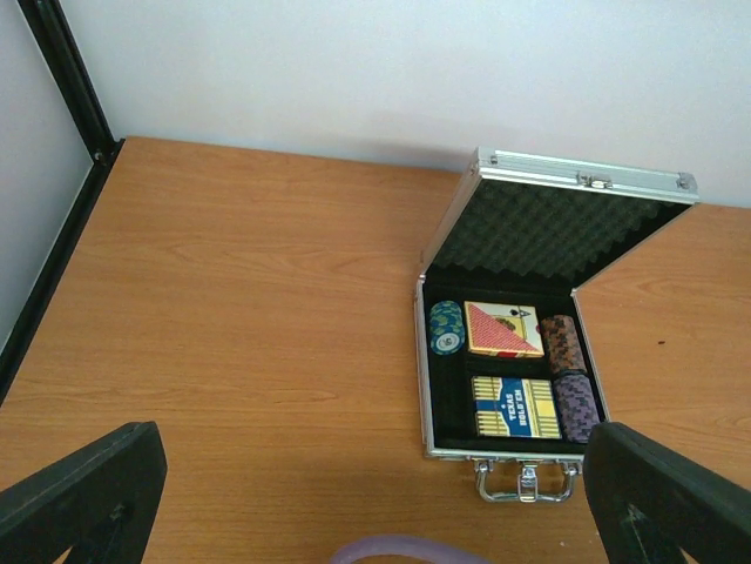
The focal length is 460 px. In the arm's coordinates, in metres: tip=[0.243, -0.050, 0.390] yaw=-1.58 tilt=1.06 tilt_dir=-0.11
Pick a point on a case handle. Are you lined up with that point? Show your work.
Case handle: pixel (528, 494)
Where the gripper would land if lowered vertically: below the picture
Offset right in the picture ≈ 0.219 m
Offset up in the picture ≈ 0.068 m
Picture right, in the arm's axes = (cos(yaw), sin(yaw)) = (cos(-1.58), sin(-1.58)) = (-0.009, -1.000)
Picture up, in the arm's axes = (-sin(yaw), cos(yaw)) = (1.000, -0.009)
Move = offset right * picture right + offset up * picture up = 0.219 * (-0.009, -1.000) + 0.068 * (1.000, -0.009) = (0.066, -0.220) m
Target = tip + move = (0.243, -0.050) + (0.066, -0.220) = (0.309, -0.270) m
Length of the move = sqrt(0.066^2 + (-0.220)^2) = 0.230 m
Lined up (within 0.02 m)? 0.230 >= 0.02, so no
